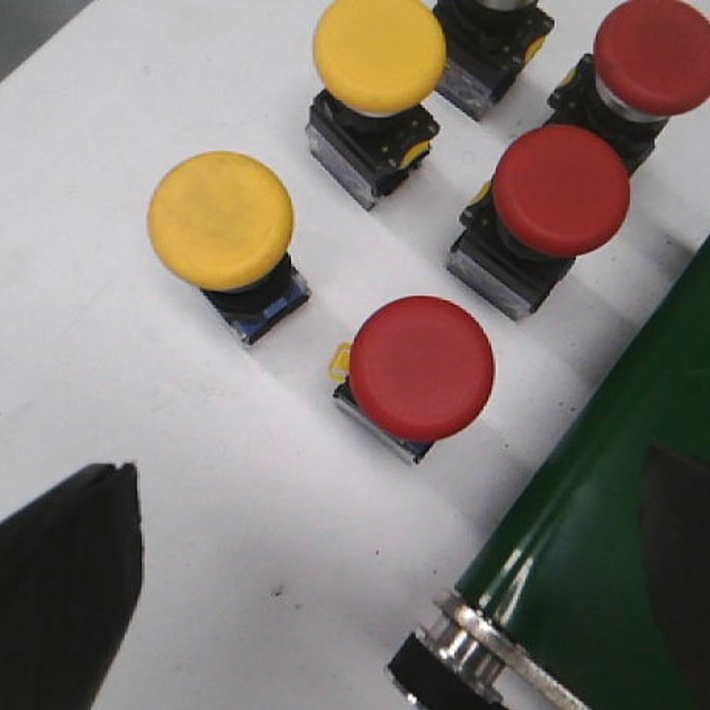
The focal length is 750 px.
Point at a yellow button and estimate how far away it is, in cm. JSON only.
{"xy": [222, 216], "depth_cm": 20.2}
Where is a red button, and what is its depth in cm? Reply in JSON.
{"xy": [421, 353], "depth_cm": 19.6}
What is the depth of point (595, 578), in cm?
19.2
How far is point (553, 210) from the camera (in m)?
0.207
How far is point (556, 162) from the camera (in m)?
0.210
